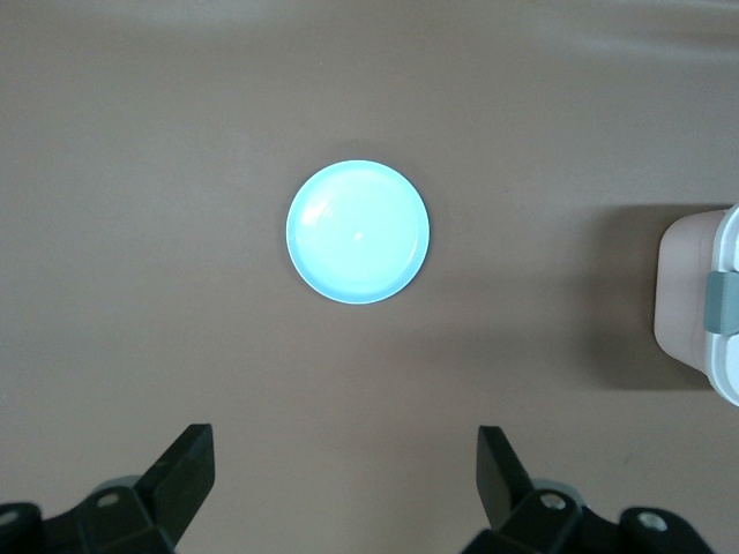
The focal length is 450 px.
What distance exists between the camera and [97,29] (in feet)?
1.871

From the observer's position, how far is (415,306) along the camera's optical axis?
610mm

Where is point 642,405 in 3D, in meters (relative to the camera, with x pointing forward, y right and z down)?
(0.627, 0.381, 0.175)

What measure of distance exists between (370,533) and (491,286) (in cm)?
39.6

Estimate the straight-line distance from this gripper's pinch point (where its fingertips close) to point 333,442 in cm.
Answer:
49.5

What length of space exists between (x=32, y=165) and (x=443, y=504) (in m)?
0.730

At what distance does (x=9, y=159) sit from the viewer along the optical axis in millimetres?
586

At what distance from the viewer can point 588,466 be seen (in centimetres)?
63.6

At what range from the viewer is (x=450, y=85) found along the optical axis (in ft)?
1.905

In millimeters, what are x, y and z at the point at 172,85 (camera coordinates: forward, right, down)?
(578, -261, -255)

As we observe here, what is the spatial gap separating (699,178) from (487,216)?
11.36 inches

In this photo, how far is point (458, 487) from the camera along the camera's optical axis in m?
0.638

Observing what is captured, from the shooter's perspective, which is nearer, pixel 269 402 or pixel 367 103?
pixel 367 103

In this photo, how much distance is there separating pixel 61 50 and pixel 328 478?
2.208 ft

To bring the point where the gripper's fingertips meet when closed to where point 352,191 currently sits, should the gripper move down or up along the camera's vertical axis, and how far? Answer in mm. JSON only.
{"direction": "up", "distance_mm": 181}

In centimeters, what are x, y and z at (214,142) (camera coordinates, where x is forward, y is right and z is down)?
(58.6, -20.9, -18.4)

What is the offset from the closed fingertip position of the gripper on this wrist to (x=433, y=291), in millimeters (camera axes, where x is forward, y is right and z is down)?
(444, 92, -49)

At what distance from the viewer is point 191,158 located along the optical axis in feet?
1.929

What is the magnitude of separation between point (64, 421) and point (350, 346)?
0.418m

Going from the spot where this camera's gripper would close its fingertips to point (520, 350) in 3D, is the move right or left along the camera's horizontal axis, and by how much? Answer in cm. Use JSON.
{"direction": "right", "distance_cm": 21.3}

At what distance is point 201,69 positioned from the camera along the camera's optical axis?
576 mm

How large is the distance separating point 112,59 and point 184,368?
1.371ft

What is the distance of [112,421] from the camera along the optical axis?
2.047ft

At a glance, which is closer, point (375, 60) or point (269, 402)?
point (375, 60)
